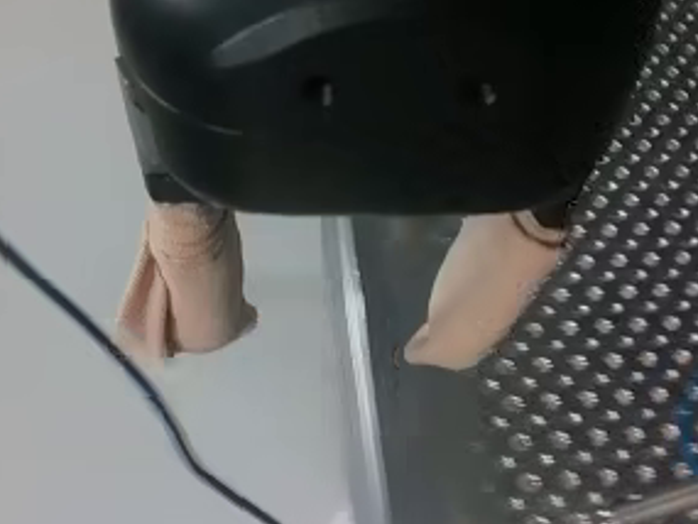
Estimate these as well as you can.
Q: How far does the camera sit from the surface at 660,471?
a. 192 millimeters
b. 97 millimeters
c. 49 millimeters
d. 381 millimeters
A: d.
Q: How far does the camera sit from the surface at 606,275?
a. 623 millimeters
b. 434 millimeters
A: b.
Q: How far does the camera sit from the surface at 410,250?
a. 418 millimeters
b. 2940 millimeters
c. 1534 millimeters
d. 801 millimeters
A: a.
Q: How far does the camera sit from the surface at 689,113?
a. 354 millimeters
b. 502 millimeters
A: b.
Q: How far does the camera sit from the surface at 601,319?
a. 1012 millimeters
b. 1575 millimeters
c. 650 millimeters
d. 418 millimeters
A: d.
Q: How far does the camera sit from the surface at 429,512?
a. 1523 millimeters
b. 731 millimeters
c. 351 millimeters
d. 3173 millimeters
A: c.
